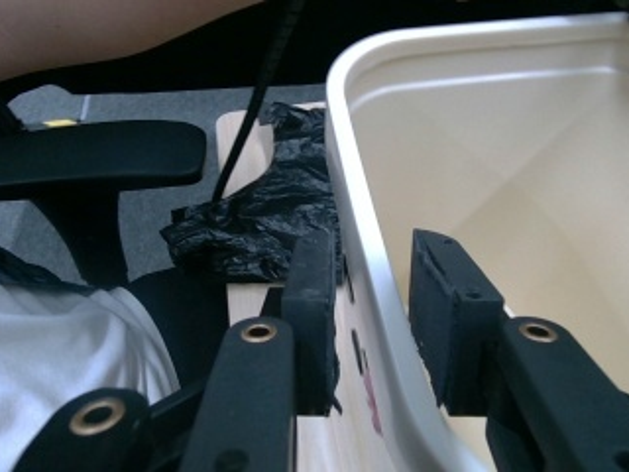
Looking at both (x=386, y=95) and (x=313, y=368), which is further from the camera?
(x=386, y=95)

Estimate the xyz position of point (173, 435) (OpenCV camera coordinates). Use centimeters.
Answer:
(-2.1, 3.0, 6.6)

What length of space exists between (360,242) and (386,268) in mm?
12

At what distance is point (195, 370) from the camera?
0.448 meters

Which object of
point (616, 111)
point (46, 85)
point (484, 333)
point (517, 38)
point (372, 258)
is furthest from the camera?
point (46, 85)

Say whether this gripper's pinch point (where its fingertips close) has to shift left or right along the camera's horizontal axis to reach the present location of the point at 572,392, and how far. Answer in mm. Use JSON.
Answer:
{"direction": "right", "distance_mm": 21}

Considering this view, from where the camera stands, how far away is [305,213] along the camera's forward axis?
480 mm

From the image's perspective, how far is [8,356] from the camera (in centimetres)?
29.7

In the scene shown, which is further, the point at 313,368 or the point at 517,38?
the point at 517,38

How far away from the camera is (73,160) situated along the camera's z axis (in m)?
0.456

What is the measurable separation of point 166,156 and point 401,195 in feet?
1.047

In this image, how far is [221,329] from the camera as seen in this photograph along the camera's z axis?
0.473 m

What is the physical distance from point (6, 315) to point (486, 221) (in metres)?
0.333

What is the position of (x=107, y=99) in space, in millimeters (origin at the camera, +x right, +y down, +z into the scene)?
(-750, -497, 1581)

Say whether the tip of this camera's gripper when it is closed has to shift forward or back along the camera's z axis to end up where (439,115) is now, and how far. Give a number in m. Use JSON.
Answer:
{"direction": "forward", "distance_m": 0.089}

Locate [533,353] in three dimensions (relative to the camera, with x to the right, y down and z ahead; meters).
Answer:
(0.034, 0.018, 0.064)

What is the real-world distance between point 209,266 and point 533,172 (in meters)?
0.322

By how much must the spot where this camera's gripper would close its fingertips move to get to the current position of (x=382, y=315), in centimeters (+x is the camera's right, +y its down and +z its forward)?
(0.1, 1.1, -1.8)

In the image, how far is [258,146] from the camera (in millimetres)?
563

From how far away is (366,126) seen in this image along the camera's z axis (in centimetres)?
19.3

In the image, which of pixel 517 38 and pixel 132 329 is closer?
pixel 517 38

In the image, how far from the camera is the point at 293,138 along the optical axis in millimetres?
549

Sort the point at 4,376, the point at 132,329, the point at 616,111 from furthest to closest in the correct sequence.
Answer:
1. the point at 132,329
2. the point at 4,376
3. the point at 616,111

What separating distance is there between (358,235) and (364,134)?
0.302 feet

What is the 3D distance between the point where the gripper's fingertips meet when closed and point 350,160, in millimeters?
40

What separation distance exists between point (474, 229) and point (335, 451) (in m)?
0.224

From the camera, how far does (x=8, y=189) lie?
45.1cm
